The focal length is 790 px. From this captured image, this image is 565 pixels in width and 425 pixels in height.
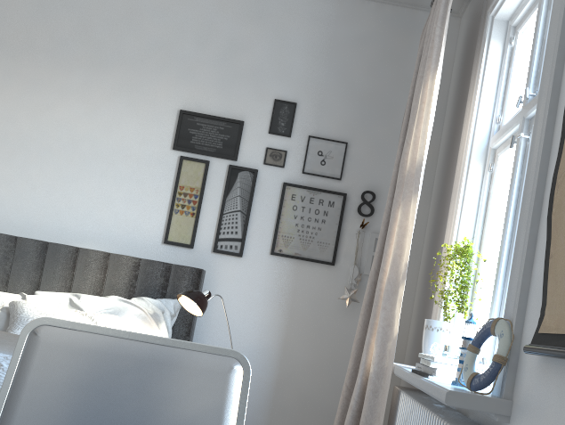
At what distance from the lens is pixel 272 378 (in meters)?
4.35

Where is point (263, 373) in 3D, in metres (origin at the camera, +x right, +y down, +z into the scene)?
(-0.10, 0.90, 4.36)

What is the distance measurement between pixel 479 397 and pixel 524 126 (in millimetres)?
1210

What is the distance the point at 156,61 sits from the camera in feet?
15.1

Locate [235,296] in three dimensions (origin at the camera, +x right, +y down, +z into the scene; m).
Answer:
(-0.26, 0.47, 4.42)

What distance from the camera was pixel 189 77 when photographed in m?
4.59

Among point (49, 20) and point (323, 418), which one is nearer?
point (323, 418)

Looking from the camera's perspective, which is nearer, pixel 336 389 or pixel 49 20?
pixel 336 389

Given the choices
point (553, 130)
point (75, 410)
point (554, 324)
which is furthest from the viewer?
point (553, 130)

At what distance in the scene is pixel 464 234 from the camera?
3.42m

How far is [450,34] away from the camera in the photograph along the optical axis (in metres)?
4.59

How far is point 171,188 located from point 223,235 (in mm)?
400

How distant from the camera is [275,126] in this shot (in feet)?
14.9

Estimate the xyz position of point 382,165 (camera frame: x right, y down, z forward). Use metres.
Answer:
(0.57, -0.27, 4.50)

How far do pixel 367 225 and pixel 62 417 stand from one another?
10.5ft

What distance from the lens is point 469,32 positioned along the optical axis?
4195mm

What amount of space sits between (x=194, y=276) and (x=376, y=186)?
3.75ft

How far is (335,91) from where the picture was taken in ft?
15.0

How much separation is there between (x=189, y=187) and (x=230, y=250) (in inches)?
16.6

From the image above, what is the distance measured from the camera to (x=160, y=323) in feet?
13.3

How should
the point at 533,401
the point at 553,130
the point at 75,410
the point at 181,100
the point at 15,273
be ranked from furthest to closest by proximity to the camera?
the point at 181,100
the point at 15,273
the point at 553,130
the point at 533,401
the point at 75,410

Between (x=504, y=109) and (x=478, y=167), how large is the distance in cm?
28

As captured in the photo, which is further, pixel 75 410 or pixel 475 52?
pixel 475 52
